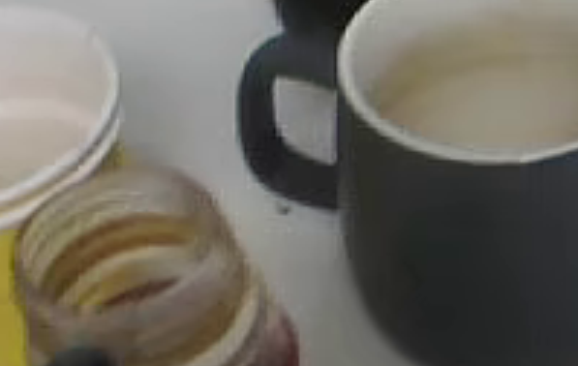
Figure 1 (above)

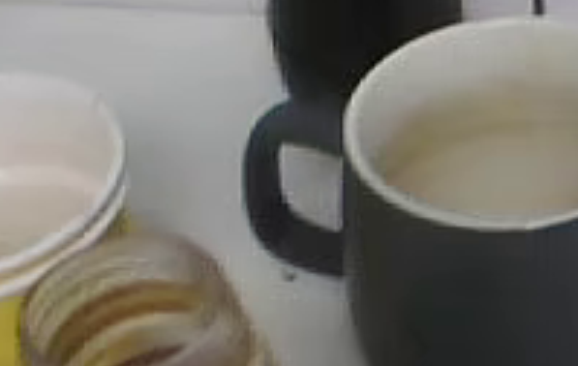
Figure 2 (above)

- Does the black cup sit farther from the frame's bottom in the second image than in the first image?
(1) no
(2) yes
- (1) no
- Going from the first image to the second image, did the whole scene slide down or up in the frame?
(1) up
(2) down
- (2) down
